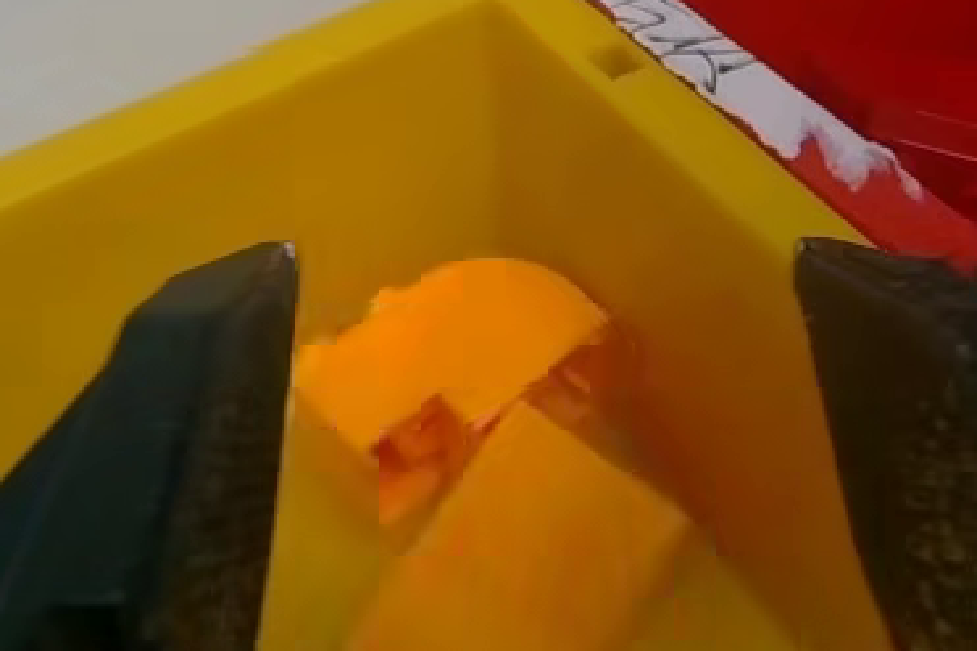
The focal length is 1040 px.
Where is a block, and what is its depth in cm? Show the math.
Pixel: (441, 338)
Opposite edges: (345, 440), (567, 280)
Span in pixels = √((567 - 345)² + (440 - 280)²) = 274 px
Actual span ≈ 4.5 cm
Depth = focal length × actual span / span in pixels = 1040 × 4.5 / 274 = 17.1 cm
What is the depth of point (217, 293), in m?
0.090
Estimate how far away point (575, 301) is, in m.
0.172
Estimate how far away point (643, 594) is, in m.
0.146
